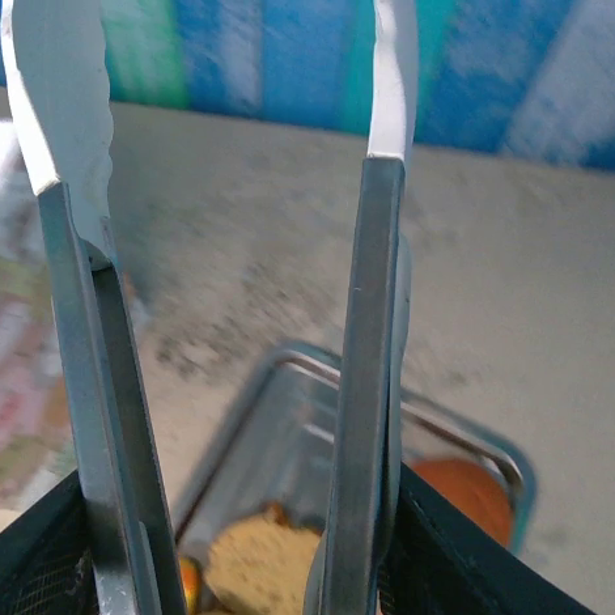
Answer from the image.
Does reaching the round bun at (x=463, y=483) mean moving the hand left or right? Right, that's it.
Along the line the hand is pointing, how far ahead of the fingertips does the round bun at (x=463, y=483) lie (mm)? The round bun at (x=463, y=483): 223 mm.
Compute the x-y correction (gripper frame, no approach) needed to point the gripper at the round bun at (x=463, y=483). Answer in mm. Move 176 mm to the right and 231 mm down.
